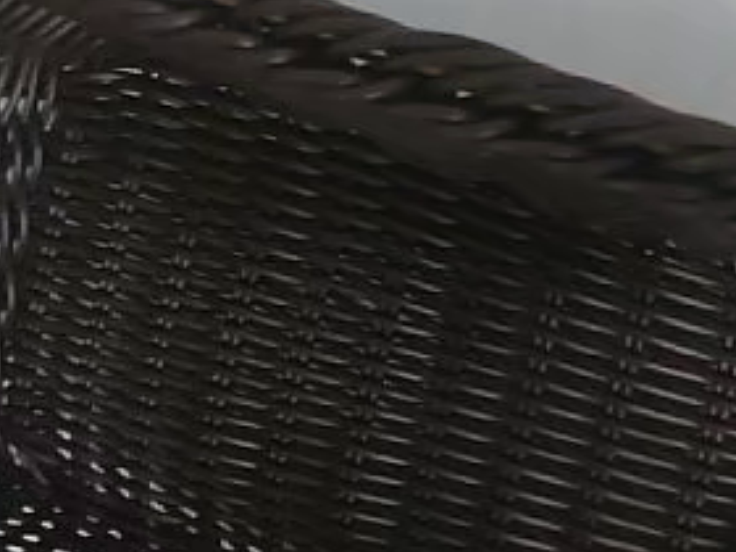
How far is the spot at (293, 77) to the spot at (51, 88)?
(1) 7.1 centimeters (2) 14.8 centimeters
2
Between the spot at (298, 11) and the spot at (708, 295), which is nearer the lens?
(1) the spot at (298, 11) (2) the spot at (708, 295)
1
Can you tell if the spot at (293, 77) is closer to the camera than the spot at (177, 379)?
(1) Yes (2) No
1
Give me the depth of the spot at (138, 227).
(1) 37.9 centimeters (2) 11.0 centimeters (3) 20.5 centimeters
1
What's the distance from my viewpoint to the spot at (424, 32)?
(1) 35.3 centimeters (2) 23.7 centimeters
2
What's the camera's distance to the spot at (51, 88)?
(1) 38.5 centimeters (2) 12.6 centimeters (3) 22.0 centimeters
1
Estimate how far the spot at (298, 11) lies from the spot at (424, 32) in the physical scene.
(1) 4.1 centimeters (2) 2.4 centimeters
2
